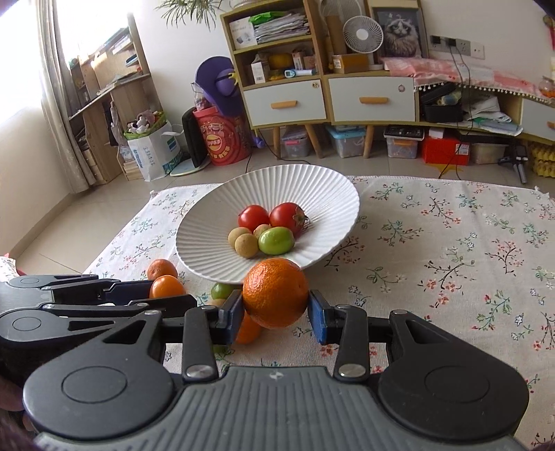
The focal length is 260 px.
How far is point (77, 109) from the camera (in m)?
1.583
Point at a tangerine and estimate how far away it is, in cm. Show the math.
Location: (274, 285)
Endpoints: (275, 257), (275, 328)
Span in the image = 328 - 257 = 71 px
Actual span ≈ 3.6 cm
Depth = focal length * actual span / span in the image = 260 * 3.6 / 71 = 13.2 cm
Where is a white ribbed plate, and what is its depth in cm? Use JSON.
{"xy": [324, 193], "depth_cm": 30.0}
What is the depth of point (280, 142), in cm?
120.6
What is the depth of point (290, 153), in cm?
122.8
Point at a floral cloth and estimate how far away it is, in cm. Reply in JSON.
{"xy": [459, 254], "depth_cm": 21.8}
